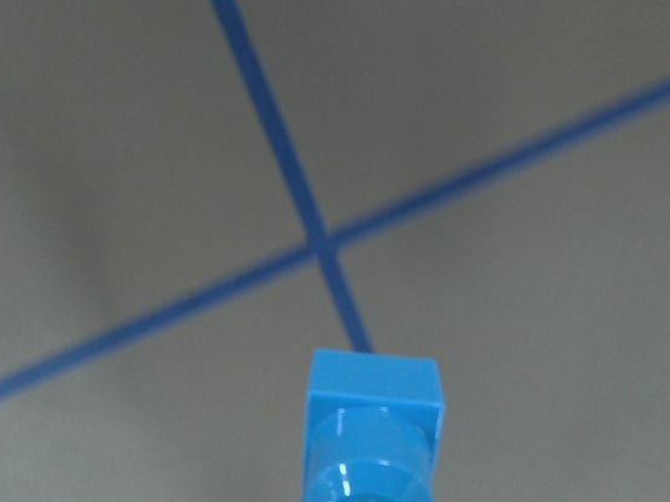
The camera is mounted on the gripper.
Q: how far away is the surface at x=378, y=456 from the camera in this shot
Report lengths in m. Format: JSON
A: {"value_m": 0.128}
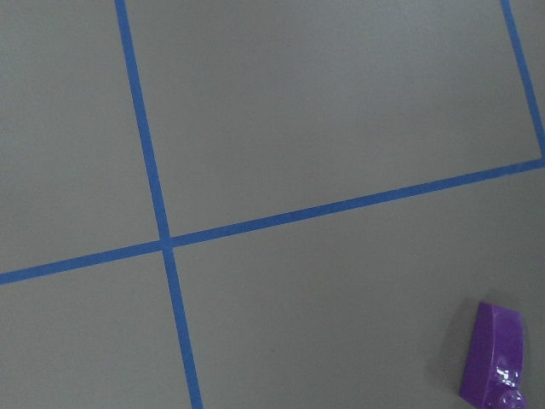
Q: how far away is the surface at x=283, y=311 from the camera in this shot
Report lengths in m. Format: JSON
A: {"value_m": 0.377}
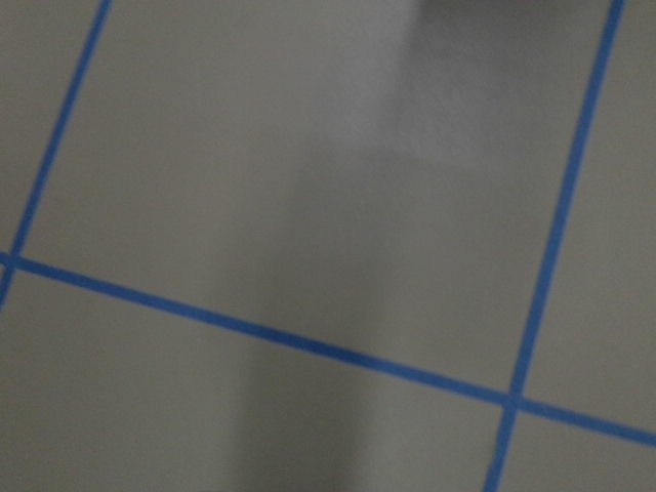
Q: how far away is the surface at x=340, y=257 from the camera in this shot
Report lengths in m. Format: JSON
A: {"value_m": 0.328}
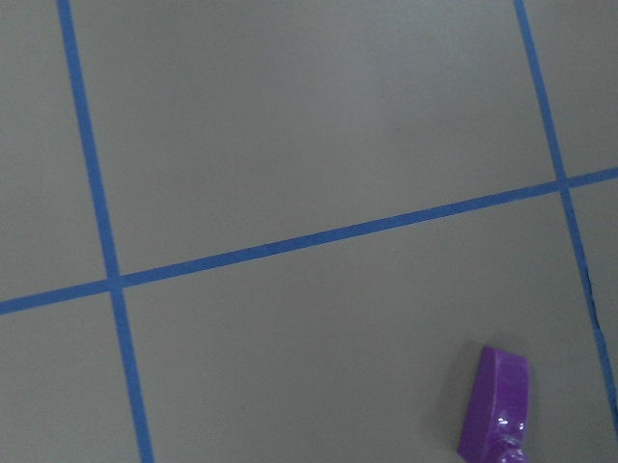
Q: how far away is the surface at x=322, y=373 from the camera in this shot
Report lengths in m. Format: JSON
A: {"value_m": 0.372}
